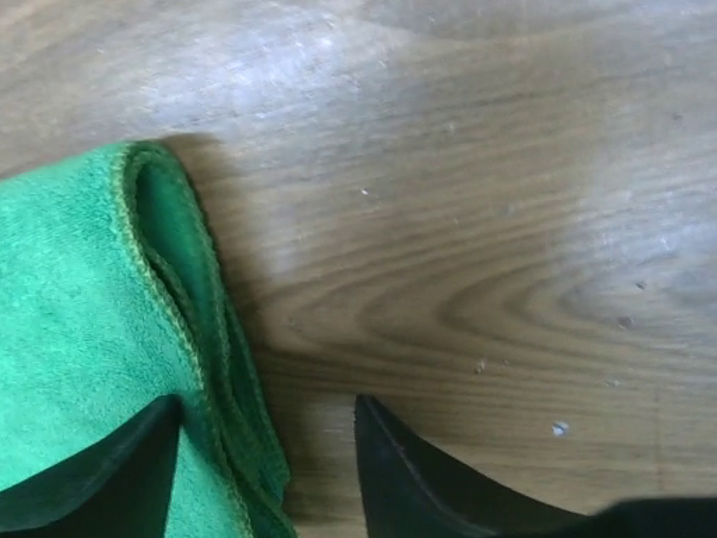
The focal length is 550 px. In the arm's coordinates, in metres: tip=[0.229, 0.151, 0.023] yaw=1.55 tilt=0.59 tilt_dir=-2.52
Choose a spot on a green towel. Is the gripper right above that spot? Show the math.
Green towel: at (11, 320)
Going straight down, the gripper lands at: (282, 389)
Offset right in the picture ≈ -0.075 m
Offset up in the picture ≈ 0.019 m
Picture right, in the arm's axes = (cos(yaw), sin(yaw)) = (cos(1.55), sin(1.55)) = (0.021, 1.000)
Picture up, in the arm's axes = (-sin(yaw), cos(yaw)) = (-1.000, 0.021)
Move = offset right × picture right + offset up × picture up = -0.075 × (0.021, 1.000) + 0.019 × (-1.000, 0.021) = (-0.021, -0.075) m
Goal = tip + move = (0.229, 0.151) + (-0.021, -0.075) = (0.208, 0.076) m
Distance to move = √((-0.021)² + (-0.075)²) = 0.078 m
Lined up (within 0.02 m)? 0.078 ≥ 0.02, so no
